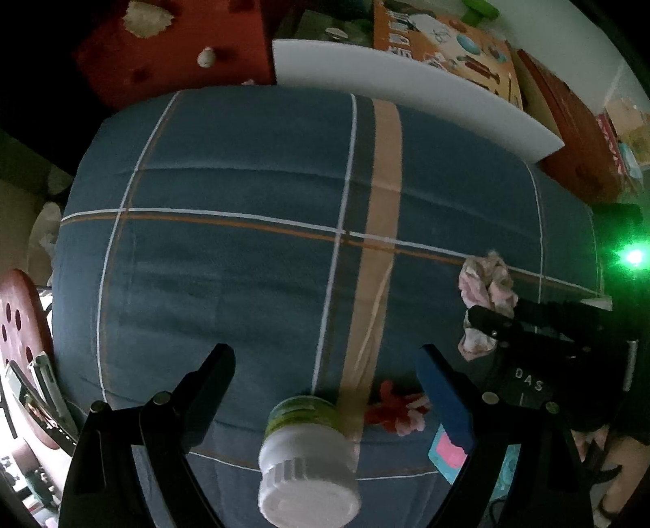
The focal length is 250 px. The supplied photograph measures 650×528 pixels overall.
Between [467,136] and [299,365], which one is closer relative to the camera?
[299,365]

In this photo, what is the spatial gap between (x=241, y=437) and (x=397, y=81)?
1.247 ft

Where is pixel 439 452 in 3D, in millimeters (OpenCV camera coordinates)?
(102, 153, 164)

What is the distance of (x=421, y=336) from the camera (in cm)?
18.7

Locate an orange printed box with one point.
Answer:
[443,49]

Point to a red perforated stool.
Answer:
(20, 345)

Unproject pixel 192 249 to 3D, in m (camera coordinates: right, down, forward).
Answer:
(-0.101, -0.023, 0.173)

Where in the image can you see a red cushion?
(171, 45)

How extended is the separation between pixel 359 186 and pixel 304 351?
136mm

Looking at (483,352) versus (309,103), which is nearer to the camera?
(483,352)

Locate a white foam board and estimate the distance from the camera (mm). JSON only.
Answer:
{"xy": [406, 85], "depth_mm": 203}

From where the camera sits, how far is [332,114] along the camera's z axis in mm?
196

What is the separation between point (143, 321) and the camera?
0.534 feet

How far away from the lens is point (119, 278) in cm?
16.3

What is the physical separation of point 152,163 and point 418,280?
261 mm

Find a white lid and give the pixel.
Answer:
[309,499]

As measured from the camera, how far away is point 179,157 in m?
0.18

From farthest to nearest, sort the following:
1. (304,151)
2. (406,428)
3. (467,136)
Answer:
(467,136)
(304,151)
(406,428)

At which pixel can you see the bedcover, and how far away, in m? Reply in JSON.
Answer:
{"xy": [228, 264], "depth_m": 0.175}

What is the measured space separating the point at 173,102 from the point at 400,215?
0.27 metres

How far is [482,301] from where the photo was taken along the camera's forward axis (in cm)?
16.2

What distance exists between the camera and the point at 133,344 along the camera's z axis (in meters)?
0.16

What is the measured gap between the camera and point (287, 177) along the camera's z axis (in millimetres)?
186
